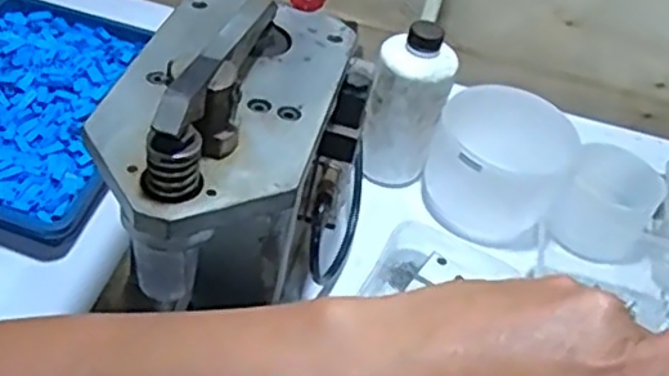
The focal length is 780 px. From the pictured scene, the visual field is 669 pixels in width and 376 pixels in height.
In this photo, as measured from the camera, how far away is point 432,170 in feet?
2.55

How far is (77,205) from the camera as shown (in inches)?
26.12

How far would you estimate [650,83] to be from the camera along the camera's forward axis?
103.6cm

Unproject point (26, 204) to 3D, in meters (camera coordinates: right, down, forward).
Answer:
(-0.272, 0.015, 0.658)

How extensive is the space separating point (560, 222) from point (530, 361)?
19.43 inches

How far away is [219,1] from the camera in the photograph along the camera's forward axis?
1.912 feet

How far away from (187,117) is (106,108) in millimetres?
92

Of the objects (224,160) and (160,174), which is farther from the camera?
(224,160)

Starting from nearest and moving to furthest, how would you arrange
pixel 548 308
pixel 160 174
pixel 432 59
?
pixel 548 308
pixel 160 174
pixel 432 59

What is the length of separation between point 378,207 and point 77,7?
0.43m

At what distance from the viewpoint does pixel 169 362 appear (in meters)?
0.29

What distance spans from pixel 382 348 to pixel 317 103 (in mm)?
244

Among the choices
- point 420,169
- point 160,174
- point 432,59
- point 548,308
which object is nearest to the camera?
point 548,308

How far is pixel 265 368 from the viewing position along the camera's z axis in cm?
29.0

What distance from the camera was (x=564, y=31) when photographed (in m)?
1.00

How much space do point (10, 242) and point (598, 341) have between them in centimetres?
51.2

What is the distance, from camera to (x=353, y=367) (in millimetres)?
289

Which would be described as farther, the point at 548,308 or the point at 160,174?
the point at 160,174

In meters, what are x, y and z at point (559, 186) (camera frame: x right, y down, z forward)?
(0.201, -0.003, 0.753)

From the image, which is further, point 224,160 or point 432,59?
point 432,59

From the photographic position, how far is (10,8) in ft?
2.75

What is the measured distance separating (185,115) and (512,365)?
20.4cm

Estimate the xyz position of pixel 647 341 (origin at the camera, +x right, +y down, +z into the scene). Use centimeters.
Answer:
(10.3, 5.1, 28.1)
